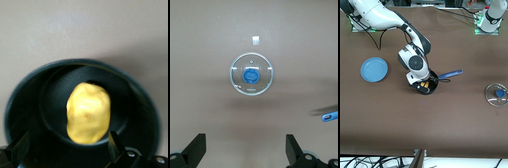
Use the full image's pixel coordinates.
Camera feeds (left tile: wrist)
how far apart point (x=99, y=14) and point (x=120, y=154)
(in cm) Looks like 17.9 cm.
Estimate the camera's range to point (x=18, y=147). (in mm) It's 120 mm away.
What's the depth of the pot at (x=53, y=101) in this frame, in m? I'd estimate 0.226 m.
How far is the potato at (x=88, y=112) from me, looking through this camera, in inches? About 7.2 in from the camera.
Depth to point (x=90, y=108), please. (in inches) It's roughly 7.1 in from the lens.
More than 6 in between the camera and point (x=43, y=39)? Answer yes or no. yes
